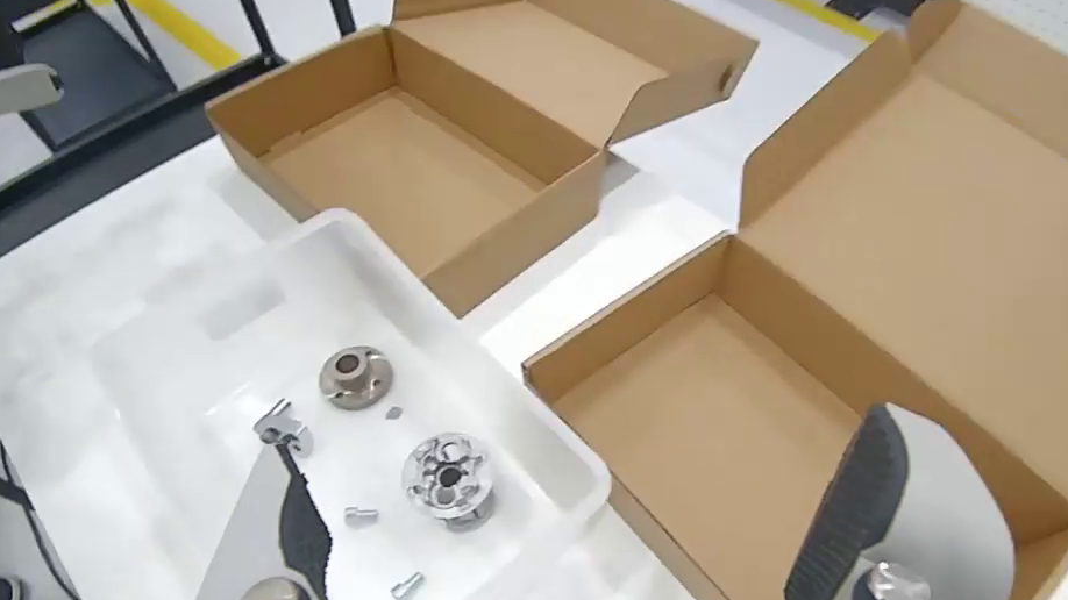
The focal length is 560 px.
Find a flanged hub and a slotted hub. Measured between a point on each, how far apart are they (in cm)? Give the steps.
Flanged hub: at (357, 379), depth ~ 42.2 cm
Slotted hub: at (449, 477), depth ~ 36.3 cm
Gap in the image plane ~ 10.6 cm
Depth gap = 42.2 - 36.3 = 5.9 cm
Straight-line distance = sqrt(gap in the image plane**2 + depth gap**2) = sqrt(10.6**2 + 5.9**2) = 12.1 cm
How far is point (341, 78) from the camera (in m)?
0.583
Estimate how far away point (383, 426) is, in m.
0.425
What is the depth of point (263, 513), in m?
0.095
